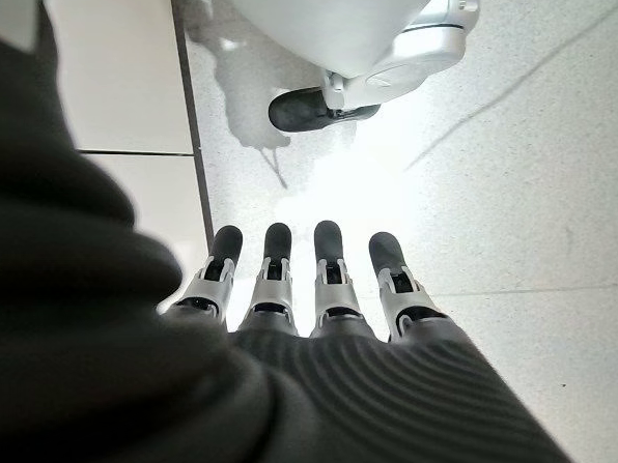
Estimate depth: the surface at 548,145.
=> 23.2 inches
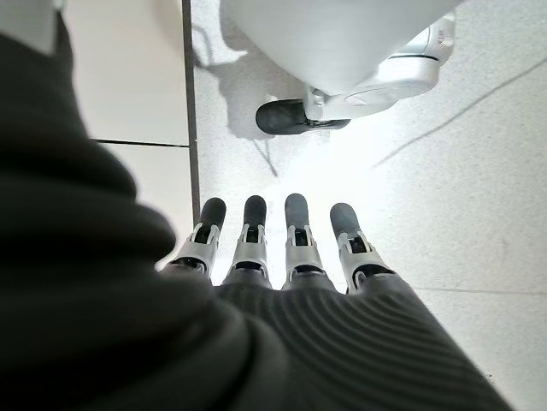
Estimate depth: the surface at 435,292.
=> 22.6 inches
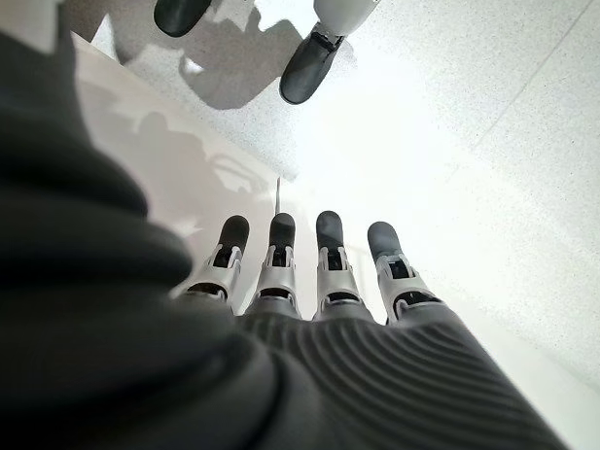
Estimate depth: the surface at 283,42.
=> 20.7 inches
